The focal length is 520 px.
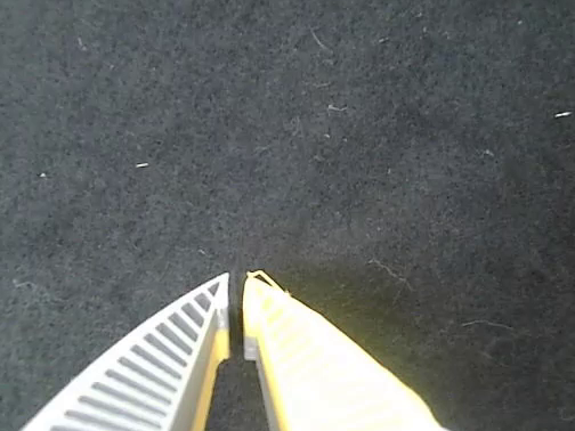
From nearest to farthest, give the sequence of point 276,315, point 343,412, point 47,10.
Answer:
point 343,412
point 276,315
point 47,10

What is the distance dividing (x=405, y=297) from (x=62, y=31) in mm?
119

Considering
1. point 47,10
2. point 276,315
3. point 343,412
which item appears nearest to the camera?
point 343,412

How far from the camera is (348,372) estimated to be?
94mm

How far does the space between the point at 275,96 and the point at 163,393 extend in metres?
0.085

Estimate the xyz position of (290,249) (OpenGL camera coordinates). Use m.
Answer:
(0.001, -0.009, -0.142)

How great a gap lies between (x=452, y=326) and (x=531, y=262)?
2.8cm

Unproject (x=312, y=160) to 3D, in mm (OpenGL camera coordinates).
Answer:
(7, 15, -142)

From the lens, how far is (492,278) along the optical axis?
0.477 feet

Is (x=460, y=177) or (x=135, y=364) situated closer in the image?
(x=135, y=364)

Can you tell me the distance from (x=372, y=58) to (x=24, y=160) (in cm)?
9.9

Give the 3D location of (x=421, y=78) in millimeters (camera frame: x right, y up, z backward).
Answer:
(36, 38, -144)

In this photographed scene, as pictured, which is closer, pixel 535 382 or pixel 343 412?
pixel 343 412

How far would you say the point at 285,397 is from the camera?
9.0 centimetres

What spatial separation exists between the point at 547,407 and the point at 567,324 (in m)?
0.023

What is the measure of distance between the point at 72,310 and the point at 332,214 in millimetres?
76

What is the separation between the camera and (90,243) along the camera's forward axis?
0.460 ft

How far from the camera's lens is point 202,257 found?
0.141 m

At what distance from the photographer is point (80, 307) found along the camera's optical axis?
14.0 centimetres

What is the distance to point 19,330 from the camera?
0.140 m

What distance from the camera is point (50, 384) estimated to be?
140 mm

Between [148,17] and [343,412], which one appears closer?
[343,412]

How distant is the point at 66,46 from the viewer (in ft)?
0.459
